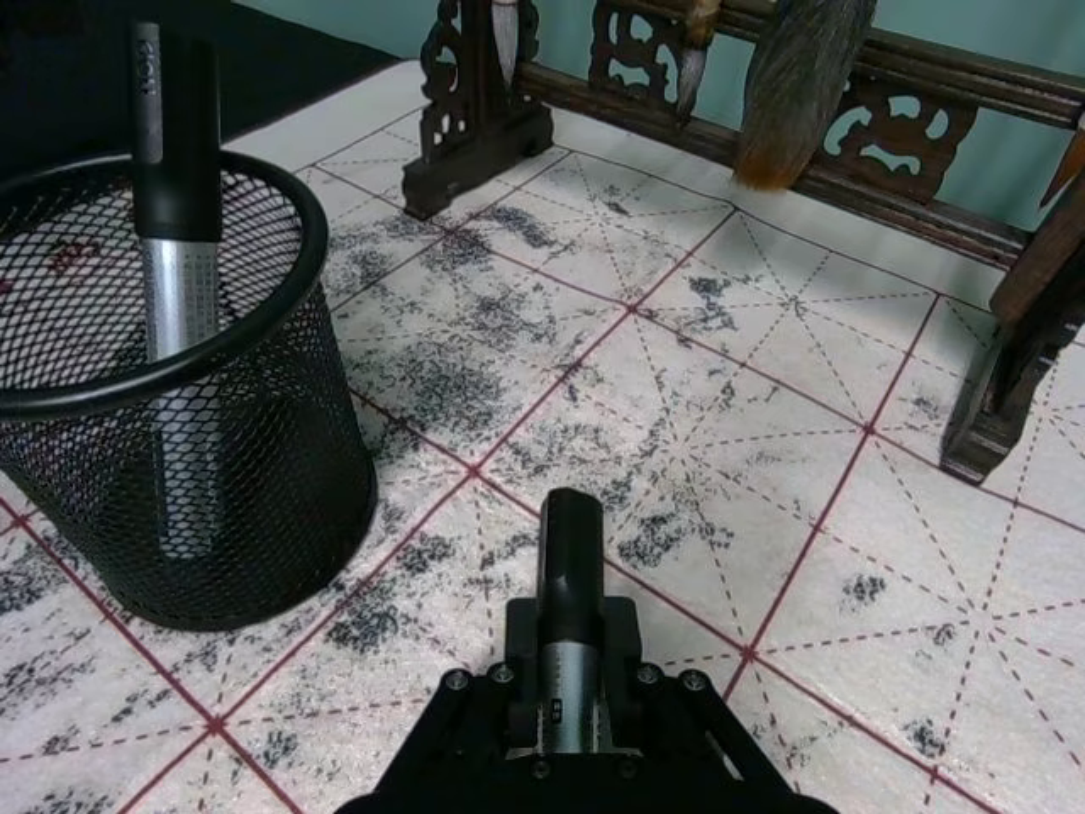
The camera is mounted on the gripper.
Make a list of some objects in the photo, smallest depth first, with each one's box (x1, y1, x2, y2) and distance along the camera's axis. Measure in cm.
- black mesh pen holder: [0, 153, 376, 631], 15.0 cm
- calligraphy brush: [1039, 114, 1085, 209], 19.1 cm
- calligraphy brush: [736, 0, 876, 190], 20.1 cm
- dark wooden brush rack: [403, 0, 1085, 483], 21.4 cm
- calligraphy brush: [676, 0, 722, 125], 24.2 cm

